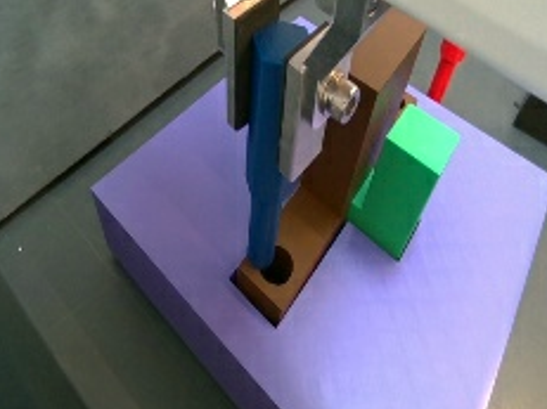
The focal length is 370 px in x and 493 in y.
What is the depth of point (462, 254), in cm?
22.6
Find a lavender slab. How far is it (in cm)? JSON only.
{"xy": [377, 384], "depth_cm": 18.4}
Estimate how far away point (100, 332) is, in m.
0.245
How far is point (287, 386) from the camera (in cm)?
18.1
